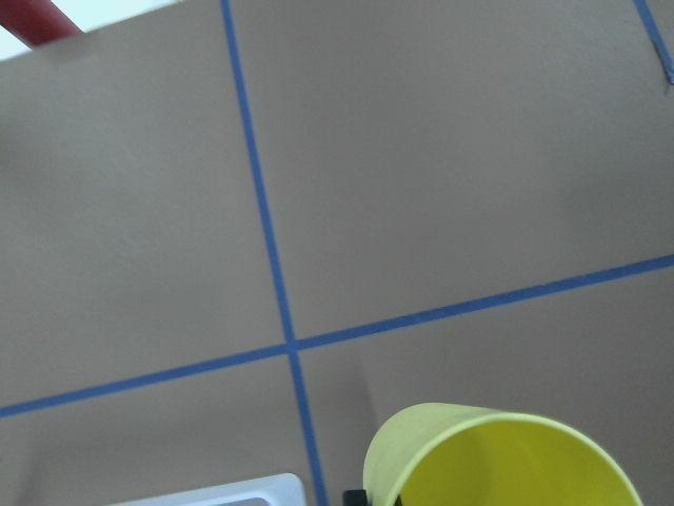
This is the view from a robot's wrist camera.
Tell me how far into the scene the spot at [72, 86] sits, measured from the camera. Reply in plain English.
The range from the camera to the spot at [72, 86] is 554 mm.

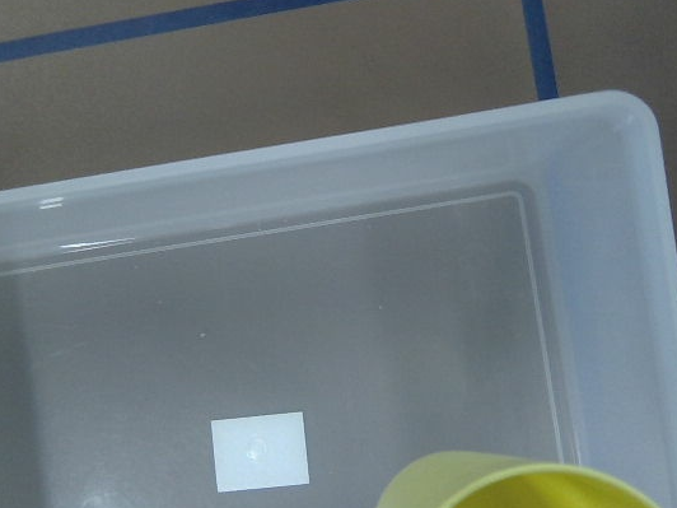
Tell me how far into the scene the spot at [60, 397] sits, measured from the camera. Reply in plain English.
The range from the camera to the spot at [60, 397] is 290 mm.

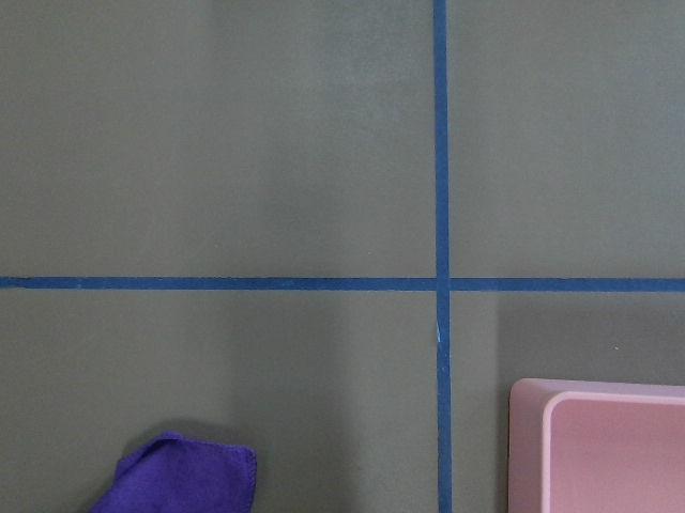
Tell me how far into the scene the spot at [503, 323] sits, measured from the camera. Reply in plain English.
The range from the camera to the spot at [503, 323] is 377 mm.

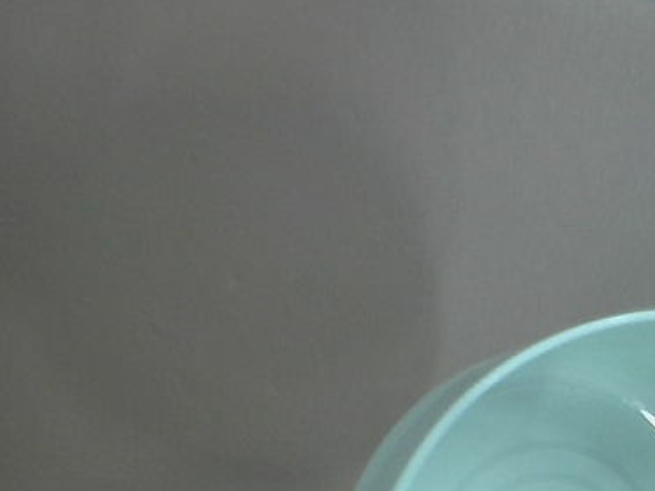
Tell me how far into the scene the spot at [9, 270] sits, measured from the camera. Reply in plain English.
The range from the camera to the spot at [9, 270] is 253 mm.

